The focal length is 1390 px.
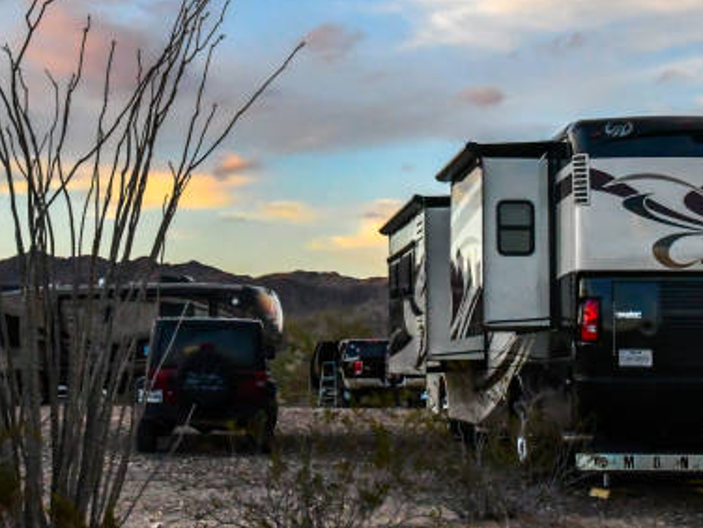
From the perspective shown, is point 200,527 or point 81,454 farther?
point 200,527

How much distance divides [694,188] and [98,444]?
7566 millimetres

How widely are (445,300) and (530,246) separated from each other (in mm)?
3632

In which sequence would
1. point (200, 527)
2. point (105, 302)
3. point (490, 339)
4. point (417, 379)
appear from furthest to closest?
point (417, 379)
point (490, 339)
point (200, 527)
point (105, 302)

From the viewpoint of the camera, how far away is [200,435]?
66.2 feet

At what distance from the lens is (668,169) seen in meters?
12.2

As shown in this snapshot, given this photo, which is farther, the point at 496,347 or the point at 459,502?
the point at 496,347

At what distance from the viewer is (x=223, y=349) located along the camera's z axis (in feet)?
55.7

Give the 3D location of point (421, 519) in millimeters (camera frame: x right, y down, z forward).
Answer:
(513, 1866, 10157)

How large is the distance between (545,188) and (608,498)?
2.93 meters

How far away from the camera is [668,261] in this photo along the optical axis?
12050 mm

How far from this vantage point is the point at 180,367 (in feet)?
55.4

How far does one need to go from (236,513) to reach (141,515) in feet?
2.35

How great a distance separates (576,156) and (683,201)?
1.00m

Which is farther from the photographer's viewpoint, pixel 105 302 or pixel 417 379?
pixel 417 379

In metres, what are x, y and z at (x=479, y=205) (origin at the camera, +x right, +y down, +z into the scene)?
(1.25, -0.58, 13.58)

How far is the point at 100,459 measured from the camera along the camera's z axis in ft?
19.9

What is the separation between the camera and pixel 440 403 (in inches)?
686

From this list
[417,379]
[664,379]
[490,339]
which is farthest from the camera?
[417,379]

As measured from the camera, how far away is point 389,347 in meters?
20.7

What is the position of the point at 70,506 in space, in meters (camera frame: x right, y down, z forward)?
(-1.14, 0.98, 5.61)

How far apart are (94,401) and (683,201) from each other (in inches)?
294

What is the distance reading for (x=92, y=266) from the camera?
6.06m
